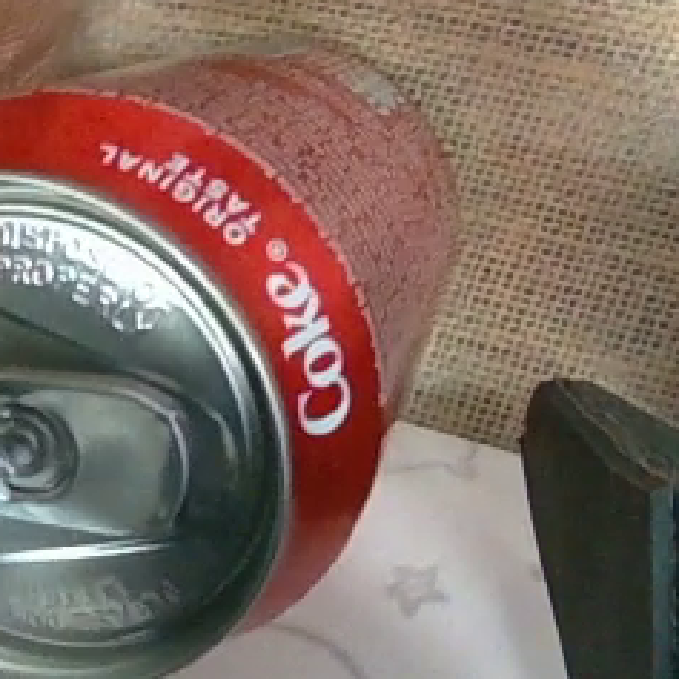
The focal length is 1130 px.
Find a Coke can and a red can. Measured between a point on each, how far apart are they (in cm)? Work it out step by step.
Coke can: at (98, 362), depth ≈ 10.7 cm
Red can: at (282, 173), depth ≈ 11.9 cm
Difference across the image ≈ 2.6 cm
Depth difference = 11.9 - 10.7 = 1.2 cm
Straight-line distance = √(difference across the image² + depth difference²) = √(2.6² + 1.2²) = 2.9 cm
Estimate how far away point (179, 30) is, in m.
0.216
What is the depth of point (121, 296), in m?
0.106
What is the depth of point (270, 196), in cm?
11.4
